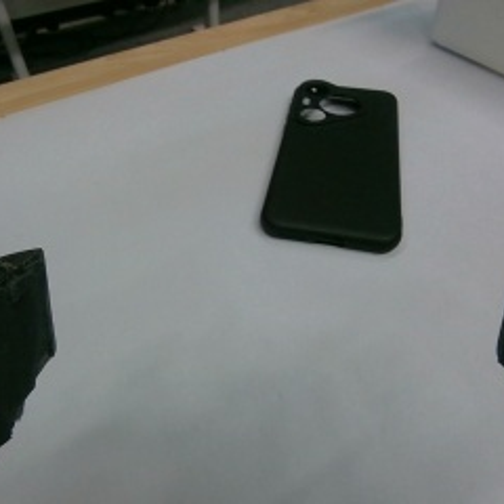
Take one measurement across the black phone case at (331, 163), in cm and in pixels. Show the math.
Physical span ≈ 7.7 cm
Edges: (278, 155), (400, 174)
Span in pixels = √((400 − 278)² + (174 − 155)²) = 123 px
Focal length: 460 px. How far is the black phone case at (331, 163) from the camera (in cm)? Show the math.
Depth = focal length × physical span ÷ span in pixels = 460 × 7.7 ÷ 123 = 28.8 cm
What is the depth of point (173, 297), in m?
0.230
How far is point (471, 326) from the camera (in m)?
0.216
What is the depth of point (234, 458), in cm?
17.7
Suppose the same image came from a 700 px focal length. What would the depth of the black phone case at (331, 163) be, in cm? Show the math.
Depth = focal length × physical span ÷ span in pixels = 700 × 7.7 ÷ 123 = 43.8 cm
